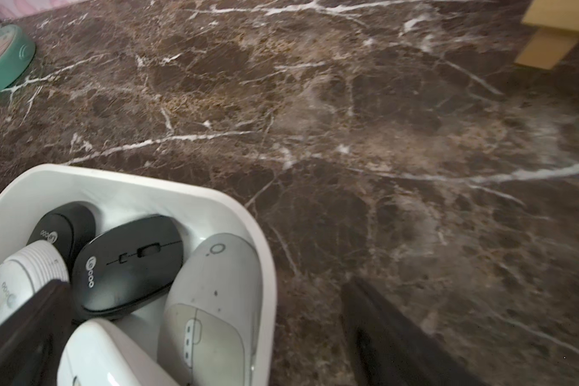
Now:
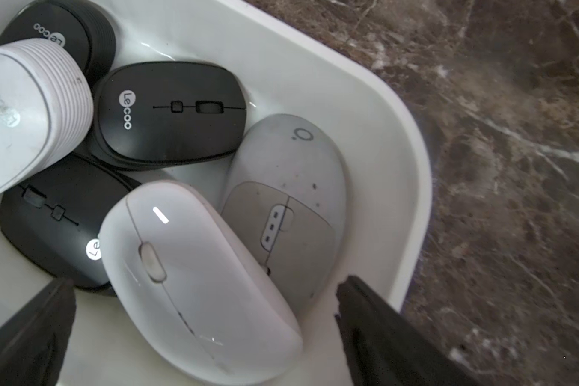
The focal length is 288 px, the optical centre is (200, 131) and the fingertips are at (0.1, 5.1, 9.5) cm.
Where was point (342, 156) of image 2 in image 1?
[257, 254]
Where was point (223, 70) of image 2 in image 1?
[162, 217]
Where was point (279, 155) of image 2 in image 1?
[194, 274]
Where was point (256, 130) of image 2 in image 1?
[192, 255]
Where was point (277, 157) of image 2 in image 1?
[192, 275]
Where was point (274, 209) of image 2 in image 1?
[187, 324]
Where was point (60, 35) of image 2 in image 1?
[54, 233]
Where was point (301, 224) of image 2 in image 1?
[208, 332]
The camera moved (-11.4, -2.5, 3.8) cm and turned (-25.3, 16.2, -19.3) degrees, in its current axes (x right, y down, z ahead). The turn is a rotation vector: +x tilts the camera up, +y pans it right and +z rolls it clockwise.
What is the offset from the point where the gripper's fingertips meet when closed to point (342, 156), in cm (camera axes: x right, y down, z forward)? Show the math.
Same point in image 1: (257, 254)
Lens distortion: small
Without the rotation = (257, 254) rotated by (25.3, -16.2, 19.3) degrees = (154, 119)
Parallax in x = 154 - 342 = -188 px
Pixels from centre = 154 - 200 = -46 px
Depth = (focal length * move right - pixels from centre * move ahead) / parallax = (288 * (-11.4) - (-46) * 3.8) / (-188) = (-3283.2 - (-174.8)) / (-188) = -3108.4 / (-188) = 16.5 cm
Right of the camera = (x - centre x) * depth / focal length = (342 - 200) * 16.5 / 288 = 8.1 cm
Down from the camera = (y - centre y) * depth / focal length = (156 - 131) * 16.5 / 288 = 1.4 cm
Offset = (right, down, depth) - fingertips = (8.1, 1.4, 16.5) - (0.1, 5.1, 9.5) = (8.0, -3.7, 7.0) cm
Between the fingers? no
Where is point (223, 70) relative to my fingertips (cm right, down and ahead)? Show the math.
Same point in image 1: (162, 217)
Lens distortion: small
Without the rotation = (162, 217) rotated by (25.3, -16.2, 19.3) degrees = (69, 57)
Parallax in x = 69 - 223 = -154 px
Pixels from centre = 69 - 200 = -131 px
Depth = (focal length * move right - pixels from centre * move ahead) / parallax = (288 * (-11.4) - (-131) * 3.8) / (-154) = (-3283.2 - (-497.8)) / (-154) = -2785.4 / (-154) = 18.1 cm
Right of the camera ~ 1.4 cm
Down from the camera ~ -3.6 cm
Offset = (right, down, depth) - fingertips = (1.4, -3.6, 18.1) - (0.1, 5.1, 9.5) = (1.3, -8.7, 8.6) cm
Between the fingers? no
